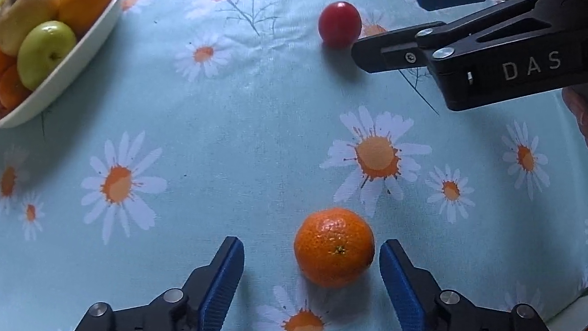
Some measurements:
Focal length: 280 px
Edge to edge, how wide is the mandarin in millimeters? Format: JSON Answer: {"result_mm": 34}
Where along the depth axis is the red round fruit, counting from the camera in millimeters? Format: JSON Answer: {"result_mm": 155}
What's the straight distance from the tablecloth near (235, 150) over to the mandarin near (334, 246) in millimeters? Format: JSON Answer: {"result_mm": 77}
Checking: how far is the tablecloth from my camera right now in millimeters? Format: JSON Answer: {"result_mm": 146}
